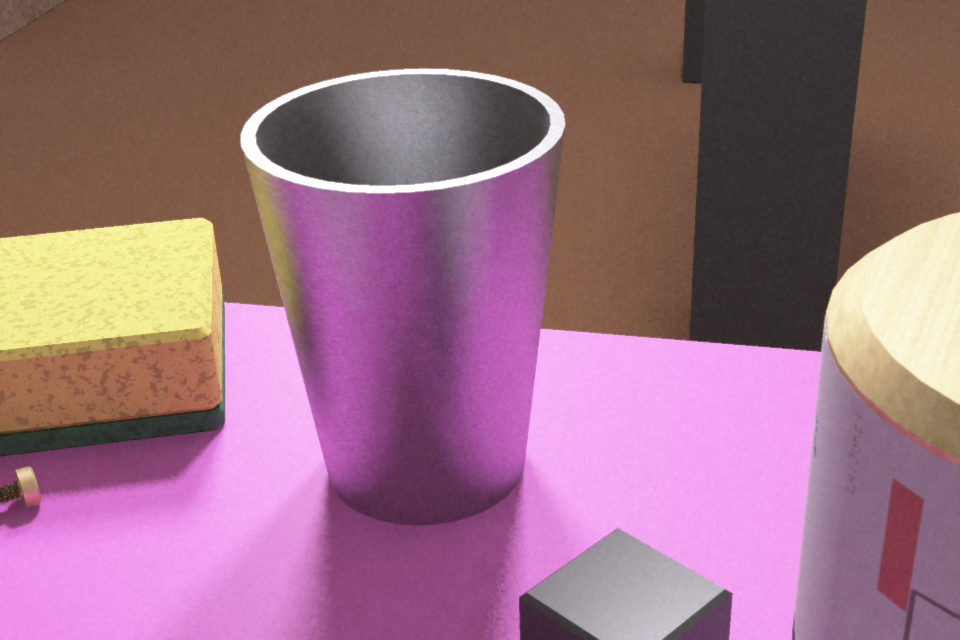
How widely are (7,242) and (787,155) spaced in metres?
1.057

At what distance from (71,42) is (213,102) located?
0.490 metres

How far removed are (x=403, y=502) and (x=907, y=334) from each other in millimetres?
163

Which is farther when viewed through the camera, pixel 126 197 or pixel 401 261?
pixel 126 197

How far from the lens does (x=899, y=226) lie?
72.46 inches

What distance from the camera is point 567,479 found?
327mm

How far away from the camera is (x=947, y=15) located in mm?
2605

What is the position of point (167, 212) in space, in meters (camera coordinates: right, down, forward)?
(-0.451, -0.155, 1.963)

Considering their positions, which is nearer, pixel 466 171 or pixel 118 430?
pixel 466 171

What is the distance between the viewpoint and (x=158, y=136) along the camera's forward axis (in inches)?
87.29

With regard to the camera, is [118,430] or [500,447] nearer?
[500,447]

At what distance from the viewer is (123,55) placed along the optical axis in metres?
2.576

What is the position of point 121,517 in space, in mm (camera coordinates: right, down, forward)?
(-85, 47, 321)

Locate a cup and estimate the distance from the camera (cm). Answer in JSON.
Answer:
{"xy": [413, 276], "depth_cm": 27.2}

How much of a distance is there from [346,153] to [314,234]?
0.053 metres

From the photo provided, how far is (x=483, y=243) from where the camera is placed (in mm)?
273

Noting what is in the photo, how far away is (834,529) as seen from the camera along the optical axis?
179mm

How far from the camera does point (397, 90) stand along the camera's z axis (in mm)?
319
